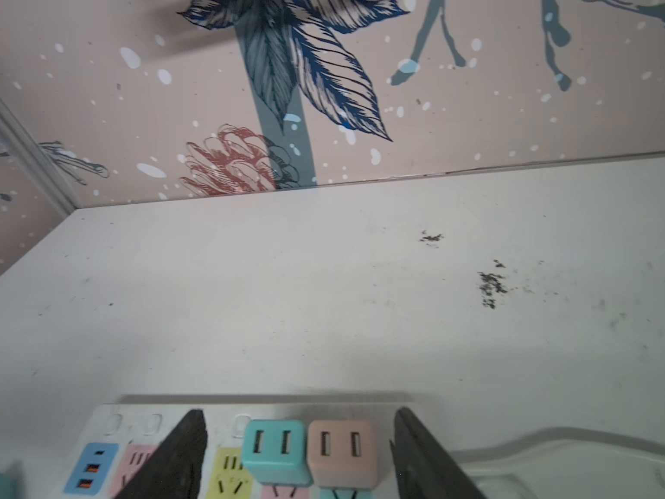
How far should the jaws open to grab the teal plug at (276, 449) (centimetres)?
approx. 4.1 centimetres
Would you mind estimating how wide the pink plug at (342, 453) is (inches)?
approx. 1.6 inches
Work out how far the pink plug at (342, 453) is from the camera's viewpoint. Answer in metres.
approx. 0.171 metres
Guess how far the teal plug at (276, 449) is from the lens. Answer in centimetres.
approx. 18.0 centimetres
